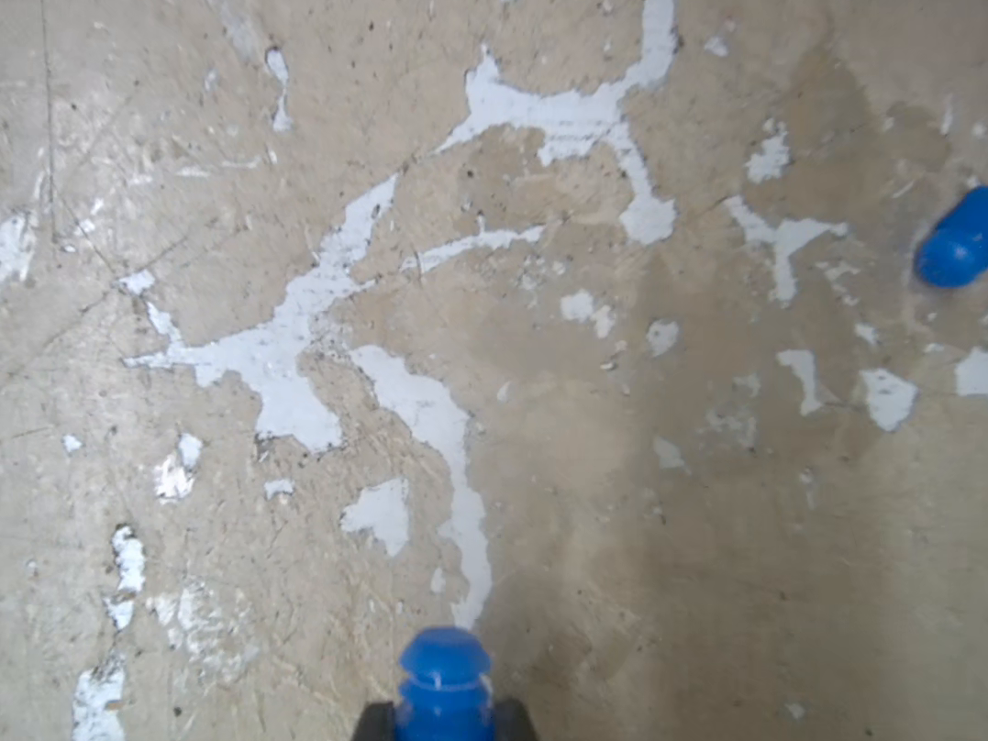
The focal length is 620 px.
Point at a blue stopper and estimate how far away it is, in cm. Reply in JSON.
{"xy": [448, 699], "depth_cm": 8.5}
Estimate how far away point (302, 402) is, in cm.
14.0
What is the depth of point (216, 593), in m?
0.136
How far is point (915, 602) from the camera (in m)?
0.152
